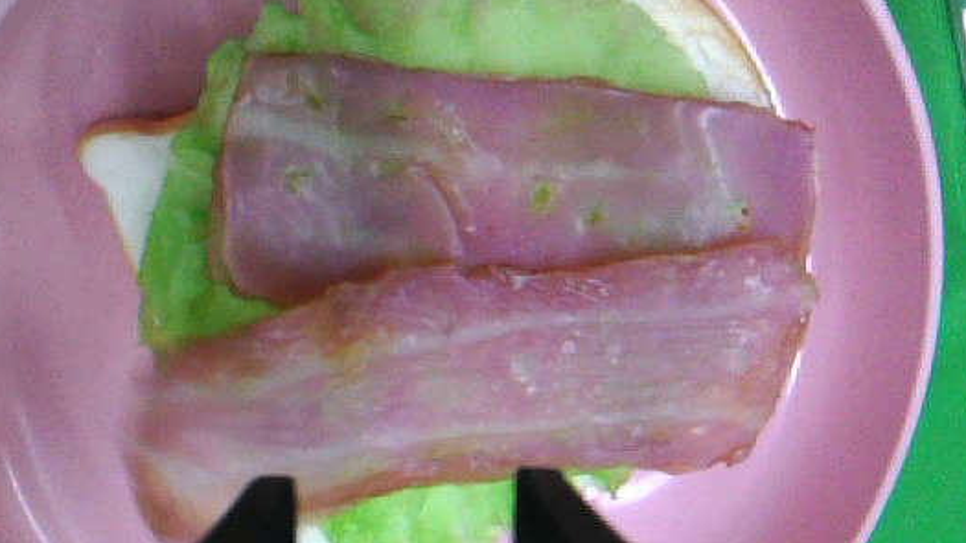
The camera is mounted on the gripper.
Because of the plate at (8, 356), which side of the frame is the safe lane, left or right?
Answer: Right.
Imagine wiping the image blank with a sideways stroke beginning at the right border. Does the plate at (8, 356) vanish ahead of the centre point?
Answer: No.
